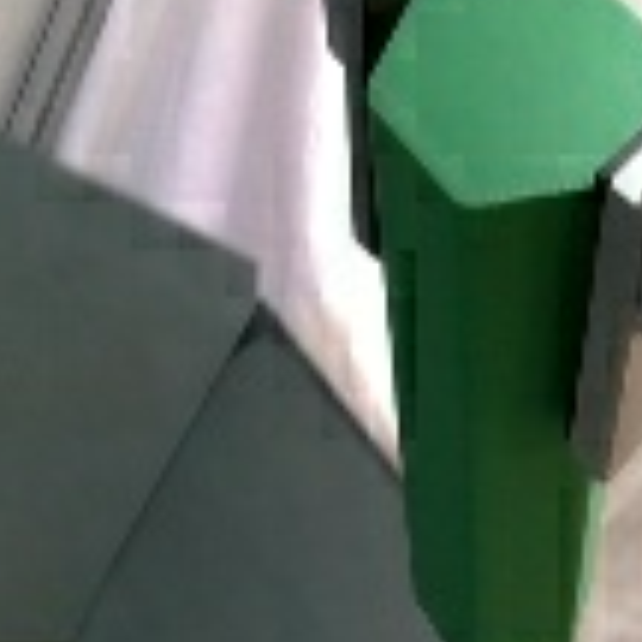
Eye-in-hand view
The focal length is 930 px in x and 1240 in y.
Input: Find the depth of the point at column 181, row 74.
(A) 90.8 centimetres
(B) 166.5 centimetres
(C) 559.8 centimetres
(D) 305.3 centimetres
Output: A
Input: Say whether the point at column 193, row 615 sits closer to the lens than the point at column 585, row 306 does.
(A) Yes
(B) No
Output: B
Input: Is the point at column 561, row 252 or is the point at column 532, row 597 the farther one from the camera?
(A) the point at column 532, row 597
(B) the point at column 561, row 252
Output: A
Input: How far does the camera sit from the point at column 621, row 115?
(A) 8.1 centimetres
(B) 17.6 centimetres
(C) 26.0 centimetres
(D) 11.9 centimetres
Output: D
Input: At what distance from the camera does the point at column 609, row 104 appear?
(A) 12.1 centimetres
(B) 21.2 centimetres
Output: A
